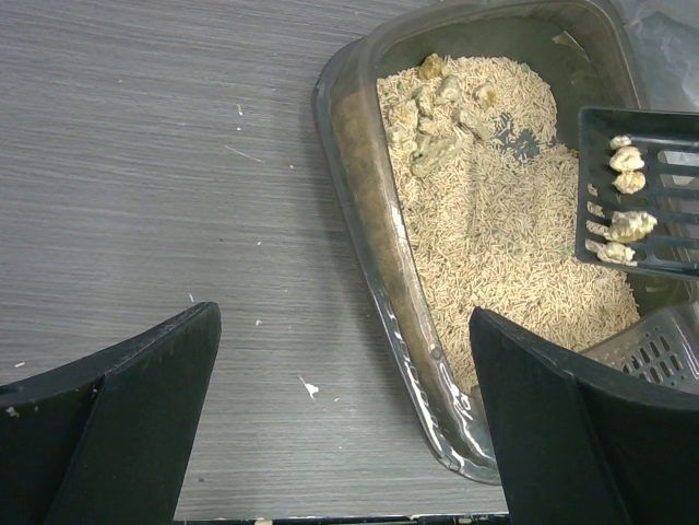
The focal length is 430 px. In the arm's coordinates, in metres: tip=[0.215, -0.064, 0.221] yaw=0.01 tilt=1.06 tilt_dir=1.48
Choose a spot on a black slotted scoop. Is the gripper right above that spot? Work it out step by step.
Black slotted scoop: at (663, 136)
Where the gripper would land: (301, 327)
Gap right in the picture: about 0.196 m
Gap up in the picture: about 0.108 m
Picture right, in the arm's axes = (cos(yaw), sin(yaw)) = (cos(0.01), sin(0.01)) = (1.000, 0.010)
Picture up, in the arm's axes = (-sin(yaw), cos(yaw)) = (-0.010, 1.000)
Move = gap right * picture right + gap up * picture up = 0.196 * (1.000, 0.010) + 0.108 * (-0.010, 1.000) = (0.195, 0.110) m
New position = tip + move = (0.215, -0.064) + (0.195, 0.110) = (0.410, 0.046) m
Length of the move = sqrt(0.195^2 + 0.110^2) = 0.224 m
Lined up (within 0.02 m)? 0.224 >= 0.02, so no
